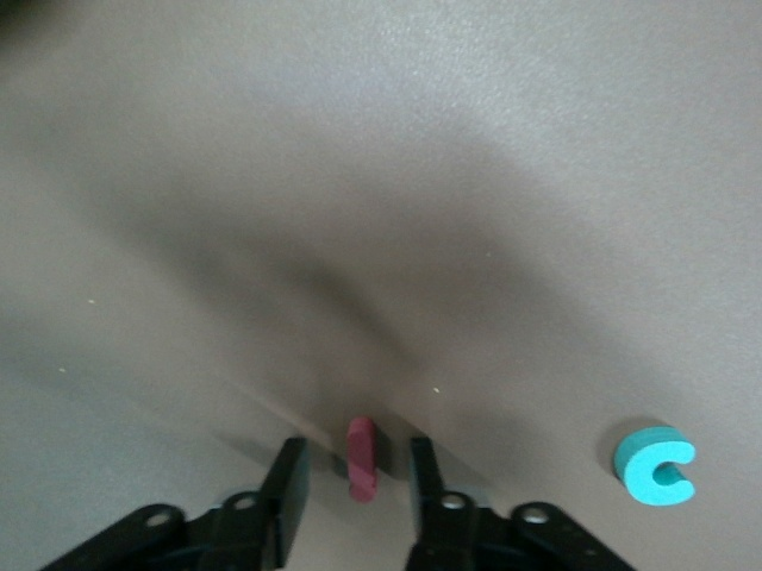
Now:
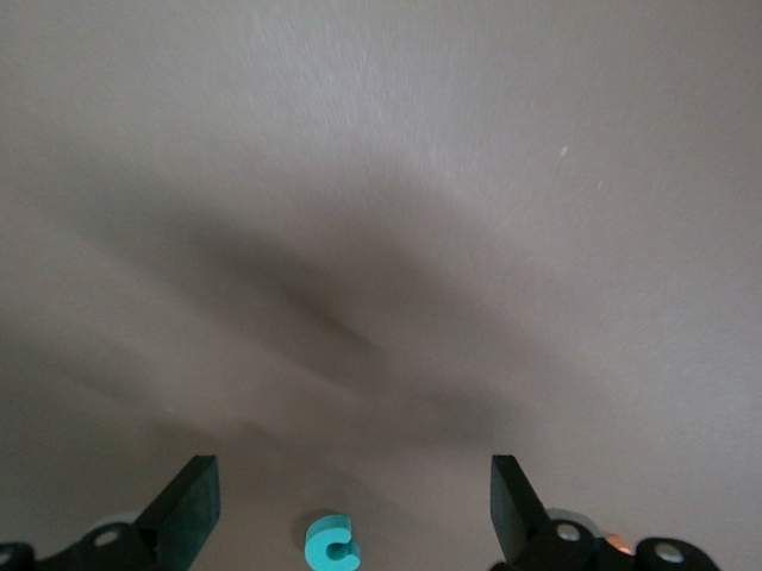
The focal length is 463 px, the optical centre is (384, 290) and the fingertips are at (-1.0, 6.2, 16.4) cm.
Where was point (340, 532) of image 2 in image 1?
[672, 448]
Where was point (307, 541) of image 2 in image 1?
[624, 458]
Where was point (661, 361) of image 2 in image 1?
out of view
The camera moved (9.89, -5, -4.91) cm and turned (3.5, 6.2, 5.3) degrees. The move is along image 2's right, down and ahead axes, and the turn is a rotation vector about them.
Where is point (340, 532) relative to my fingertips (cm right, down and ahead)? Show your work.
In image 1: (672, 448)
Lens distortion: small
Without the rotation = (672, 448) rotated by (-3.5, -6.2, -5.3) degrees = (625, 445)
Disparity in x = 625 - 340 = 285 px
Pixels from centre = 625 - 384 = 241 px
Depth = (focal length * move right - pixels from centre * move ahead) / disparity = (463 * 9.89 - 241 * (-4.91)) / 285 = (4579.07 - (-1183.31)) / 285 = 5762.38 / 285 = 20.2 cm
Right of the camera = (x - centre x) * depth / focal length = (340 - 384) * 20.2 / 463 = -1.9 cm
Down from the camera = (y - centre y) * depth / focal length = (532 - 290) * 20.2 / 463 = 10.6 cm
From the fingertips = (right, down, depth) - fingertips = (-1.9, 10.6, 20.2) - (-1.0, 6.2, 16.4) = (-0.9, 4.4, 3.8) cm
Would closing now pinch that exact spot? no
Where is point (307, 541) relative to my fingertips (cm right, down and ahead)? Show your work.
In image 1: (624, 458)
Lens distortion: small
Without the rotation = (624, 458) rotated by (-3.5, -6.2, -5.3) degrees = (583, 461)
Disparity in x = 583 - 307 = 276 px
Pixels from centre = 583 - 384 = 199 px
Depth = (focal length * move right - pixels from centre * move ahead) / disparity = (463 * 9.89 - 199 * (-4.91)) / 276 = (4579.07 - (-977.09)) / 276 = 5556.16 / 276 = 20.1 cm
Right of the camera = (x - centre x) * depth / focal length = (307 - 384) * 20.1 / 463 = -3.3 cm
Down from the camera = (y - centre y) * depth / focal length = (541 - 290) * 20.1 / 463 = 10.9 cm
From the fingertips = (right, down, depth) - fingertips = (-3.3, 10.9, 20.1) - (-1.0, 6.2, 16.4) = (-2.3, 4.7, 3.7) cm
Would closing now pinch that exact spot? no
